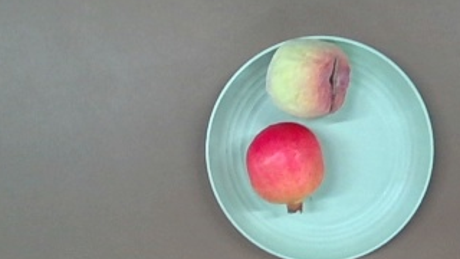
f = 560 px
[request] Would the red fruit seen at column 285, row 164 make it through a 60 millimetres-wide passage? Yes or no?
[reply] no
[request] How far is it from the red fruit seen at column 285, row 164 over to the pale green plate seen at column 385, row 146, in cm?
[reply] approximately 12.5 centimetres
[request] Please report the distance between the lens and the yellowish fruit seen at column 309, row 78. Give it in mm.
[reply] approximately 489 millimetres
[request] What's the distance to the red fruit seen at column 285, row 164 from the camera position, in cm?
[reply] approximately 49.7 centimetres
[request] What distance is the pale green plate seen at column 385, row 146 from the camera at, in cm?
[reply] approximately 56.9 centimetres
